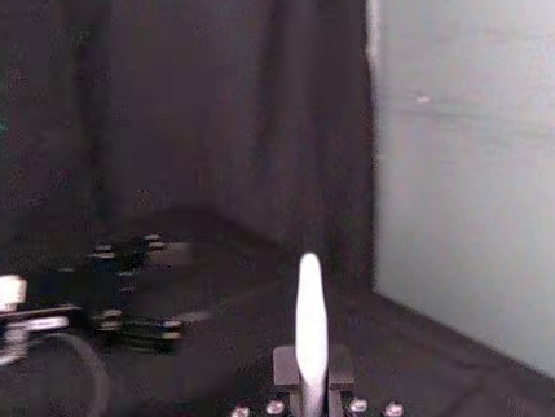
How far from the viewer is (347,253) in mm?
951

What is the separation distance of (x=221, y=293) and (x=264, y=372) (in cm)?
15.7

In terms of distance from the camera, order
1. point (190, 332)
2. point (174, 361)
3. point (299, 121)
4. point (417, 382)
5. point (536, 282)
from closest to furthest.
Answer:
1. point (417, 382)
2. point (174, 361)
3. point (190, 332)
4. point (536, 282)
5. point (299, 121)

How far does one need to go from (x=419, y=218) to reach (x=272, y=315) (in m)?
0.427

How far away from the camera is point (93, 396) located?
1.472 feet

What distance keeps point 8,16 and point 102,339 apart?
1.682ft

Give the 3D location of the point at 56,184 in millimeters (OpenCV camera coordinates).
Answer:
(-338, -37, 775)

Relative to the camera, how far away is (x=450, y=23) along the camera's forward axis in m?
0.750

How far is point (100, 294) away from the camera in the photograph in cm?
37.9

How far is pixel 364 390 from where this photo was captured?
0.449 metres

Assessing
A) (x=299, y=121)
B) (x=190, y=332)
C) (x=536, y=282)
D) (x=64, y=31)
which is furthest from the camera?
(x=299, y=121)

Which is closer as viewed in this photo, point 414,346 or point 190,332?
point 414,346

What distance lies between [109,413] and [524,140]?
24.47 inches

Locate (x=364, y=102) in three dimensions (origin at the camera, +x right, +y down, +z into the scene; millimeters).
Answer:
(149, -181, 864)

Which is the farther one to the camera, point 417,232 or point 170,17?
point 417,232

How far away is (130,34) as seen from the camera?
74.4 centimetres

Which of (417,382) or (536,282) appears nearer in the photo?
(417,382)

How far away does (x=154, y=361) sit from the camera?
0.493 m

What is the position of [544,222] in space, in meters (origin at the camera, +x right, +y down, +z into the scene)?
(0.378, 0.019, 0.722)

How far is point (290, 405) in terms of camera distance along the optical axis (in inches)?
5.34

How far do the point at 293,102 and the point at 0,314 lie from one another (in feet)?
2.052

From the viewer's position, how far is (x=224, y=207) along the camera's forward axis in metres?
0.917

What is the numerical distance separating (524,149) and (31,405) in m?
0.670
